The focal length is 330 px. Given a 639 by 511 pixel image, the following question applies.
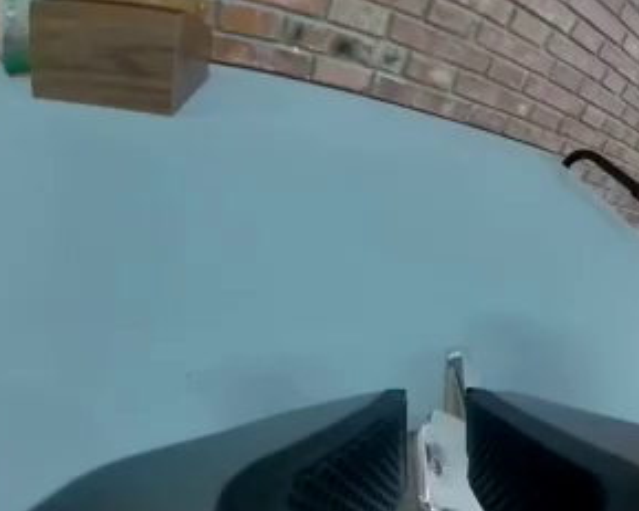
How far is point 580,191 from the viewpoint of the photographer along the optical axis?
22.35 inches

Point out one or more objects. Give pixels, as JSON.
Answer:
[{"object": "wooden box", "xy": [120, 56]}]

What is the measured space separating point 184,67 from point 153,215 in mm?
220

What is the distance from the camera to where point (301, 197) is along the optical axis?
0.323m

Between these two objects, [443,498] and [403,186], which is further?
[403,186]

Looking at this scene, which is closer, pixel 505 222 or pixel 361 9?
pixel 505 222

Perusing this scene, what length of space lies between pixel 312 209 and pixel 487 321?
18.4cm

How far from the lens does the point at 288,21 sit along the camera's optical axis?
1.720 ft

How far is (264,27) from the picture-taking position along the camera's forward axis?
53.0 cm

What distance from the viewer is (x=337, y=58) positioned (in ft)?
1.884

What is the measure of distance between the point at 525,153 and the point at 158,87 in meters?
0.731

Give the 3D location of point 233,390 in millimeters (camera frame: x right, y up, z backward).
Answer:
(-48, -71, -180)

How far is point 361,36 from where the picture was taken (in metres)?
0.546

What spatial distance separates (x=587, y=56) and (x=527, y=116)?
0.746 feet

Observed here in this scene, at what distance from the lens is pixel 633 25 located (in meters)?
0.474

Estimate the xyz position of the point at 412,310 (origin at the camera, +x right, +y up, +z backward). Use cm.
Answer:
(6.8, -4.3, -24.3)

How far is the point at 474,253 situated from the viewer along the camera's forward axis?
312 millimetres

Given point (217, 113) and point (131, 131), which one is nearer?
point (131, 131)
